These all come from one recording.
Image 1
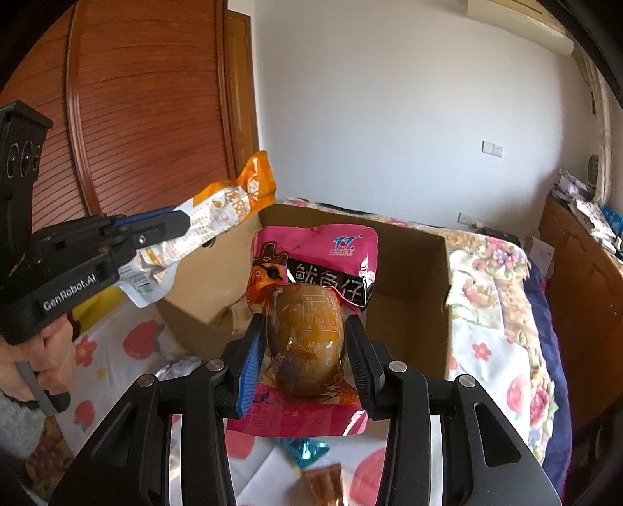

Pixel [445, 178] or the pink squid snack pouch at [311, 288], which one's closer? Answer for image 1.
pink squid snack pouch at [311, 288]
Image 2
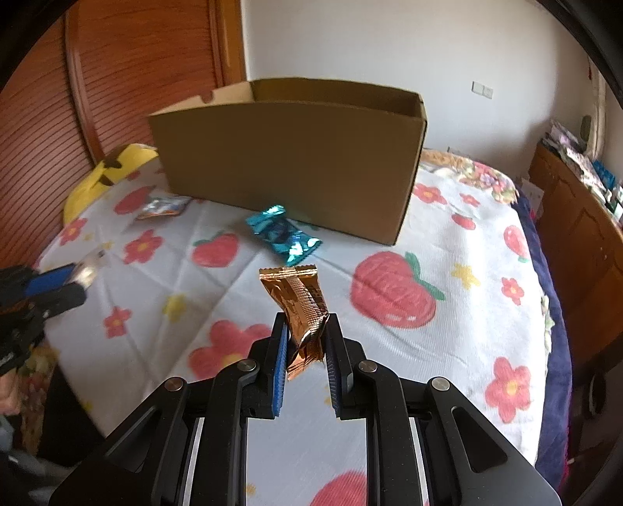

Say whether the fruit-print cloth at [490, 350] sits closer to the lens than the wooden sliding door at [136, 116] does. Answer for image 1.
yes
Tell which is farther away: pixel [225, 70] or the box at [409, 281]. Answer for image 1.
pixel [225, 70]
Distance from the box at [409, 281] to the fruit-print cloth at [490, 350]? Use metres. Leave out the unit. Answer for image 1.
0.17
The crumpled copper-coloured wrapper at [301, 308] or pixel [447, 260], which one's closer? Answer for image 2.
crumpled copper-coloured wrapper at [301, 308]
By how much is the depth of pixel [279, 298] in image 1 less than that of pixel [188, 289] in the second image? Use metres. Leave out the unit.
0.08
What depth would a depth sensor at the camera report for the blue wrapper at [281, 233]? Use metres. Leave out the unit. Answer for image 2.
0.21
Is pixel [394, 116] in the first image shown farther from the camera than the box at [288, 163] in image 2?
yes
